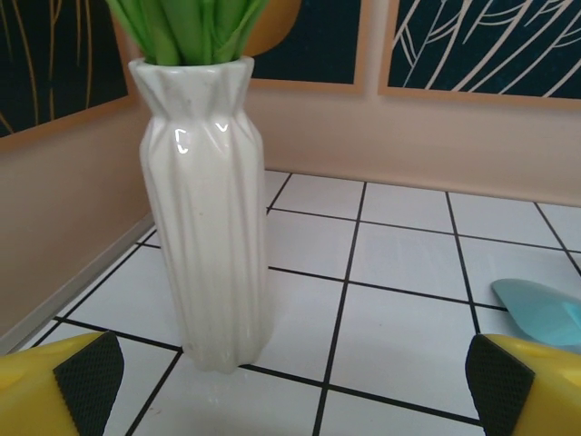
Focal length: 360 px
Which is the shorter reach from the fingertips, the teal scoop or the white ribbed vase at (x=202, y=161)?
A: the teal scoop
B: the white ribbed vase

B

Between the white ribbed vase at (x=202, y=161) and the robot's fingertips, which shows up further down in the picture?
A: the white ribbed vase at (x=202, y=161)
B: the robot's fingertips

B

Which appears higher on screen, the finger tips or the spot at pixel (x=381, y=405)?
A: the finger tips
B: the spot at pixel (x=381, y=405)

A

